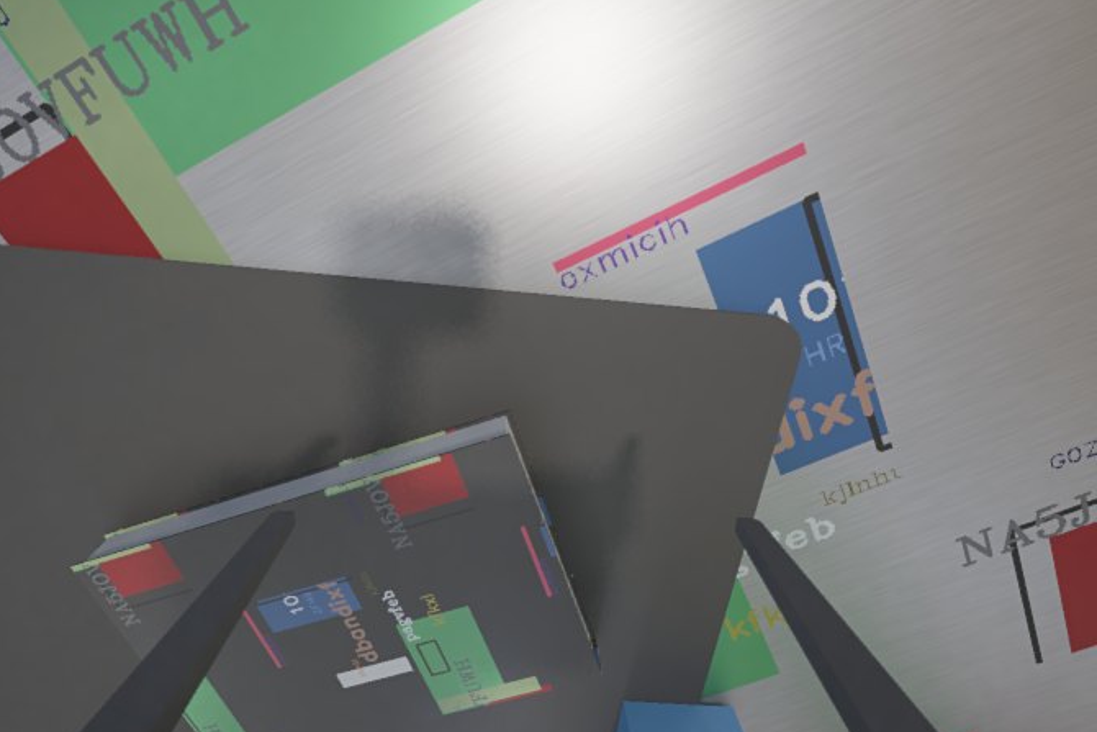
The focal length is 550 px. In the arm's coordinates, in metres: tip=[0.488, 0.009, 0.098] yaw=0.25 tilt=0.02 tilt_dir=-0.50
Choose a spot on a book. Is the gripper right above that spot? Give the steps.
Book: pixel (364, 595)
Spot straight below the gripper: (511, 382)
Offset right in the image ~ -0.057 m
Offset up in the image ~ -0.081 m
Image right, in the arm's axes = (cos(yaw), sin(yaw)) = (cos(0.25), sin(0.25)) = (0.969, 0.247)
Image up, in the arm's axes = (-sin(yaw), cos(yaw)) = (-0.247, 0.969)
Move = offset right * image right + offset up * image up = -0.057 * (0.969, 0.247) + (-0.081) * (-0.247, 0.969) = (-0.035, -0.093) m
Goal = tip + move = (0.488, 0.009) + (-0.035, -0.093) = (0.453, -0.084) m
Distance to move = sqrt((-0.035)**2 + (-0.093)**2) = 0.099 m
Lined up (within 0.02 m)? 0.099 >= 0.02, so no
